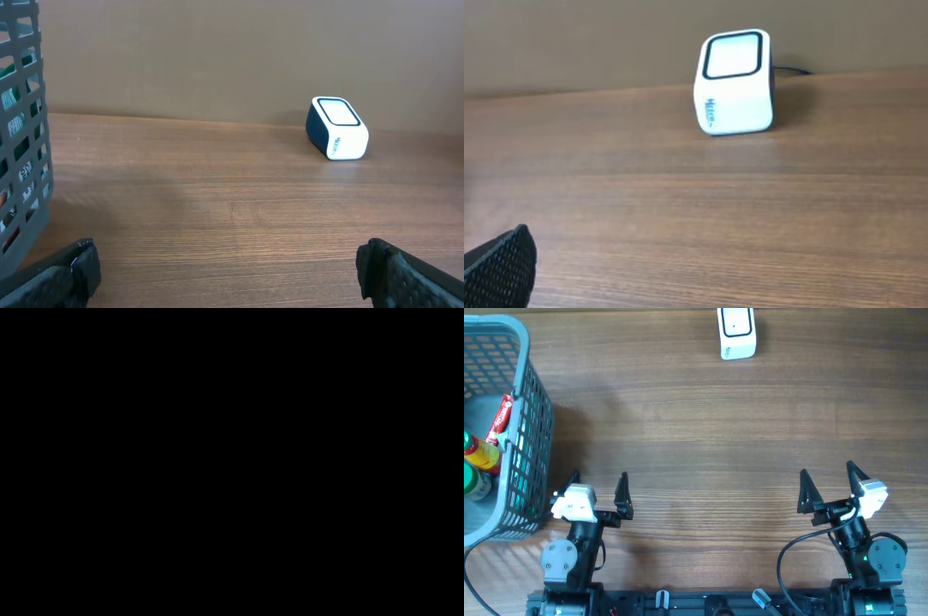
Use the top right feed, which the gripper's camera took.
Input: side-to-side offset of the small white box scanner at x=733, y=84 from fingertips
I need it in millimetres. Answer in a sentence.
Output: To line the gripper up with the small white box scanner at x=733, y=84, it needs to move 22 millimetres to the left.
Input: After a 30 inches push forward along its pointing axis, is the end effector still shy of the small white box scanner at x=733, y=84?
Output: No.
